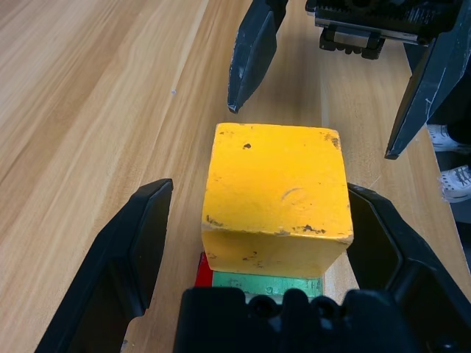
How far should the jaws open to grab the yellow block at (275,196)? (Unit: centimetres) Somewhere near 4.1 centimetres.
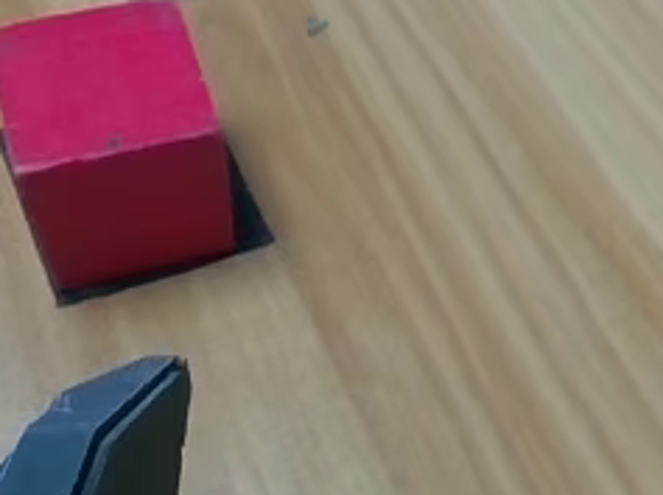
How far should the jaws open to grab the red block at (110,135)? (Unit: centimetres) Somewhere near 4.0 centimetres.
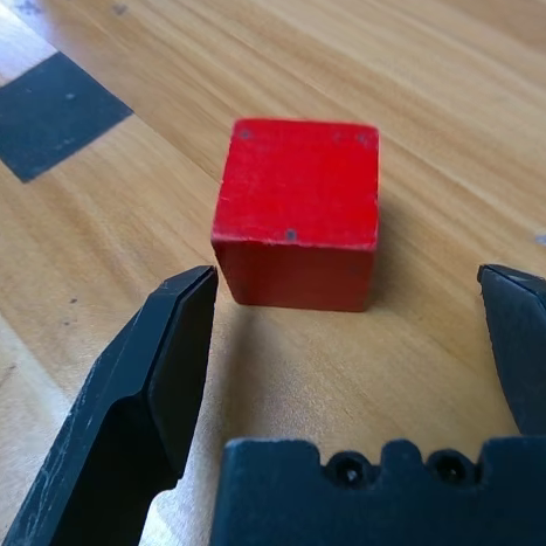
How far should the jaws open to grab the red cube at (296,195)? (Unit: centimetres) Somewhere near 3.9 centimetres.
